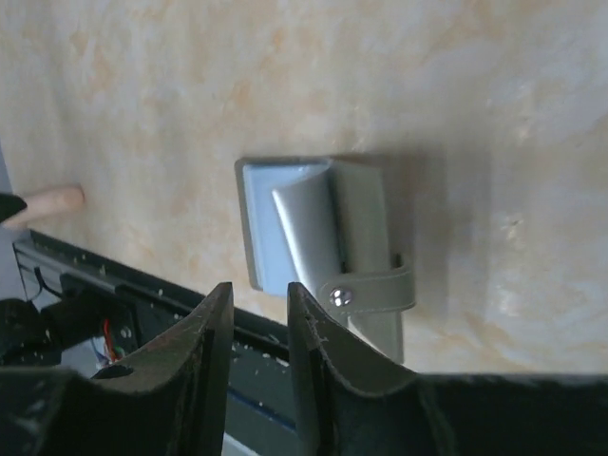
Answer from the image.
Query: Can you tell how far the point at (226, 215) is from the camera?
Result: about 33.5 cm
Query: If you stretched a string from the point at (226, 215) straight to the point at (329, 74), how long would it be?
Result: about 14.3 cm
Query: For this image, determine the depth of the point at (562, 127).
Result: about 18.7 cm
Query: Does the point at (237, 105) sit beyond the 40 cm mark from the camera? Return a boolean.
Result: false
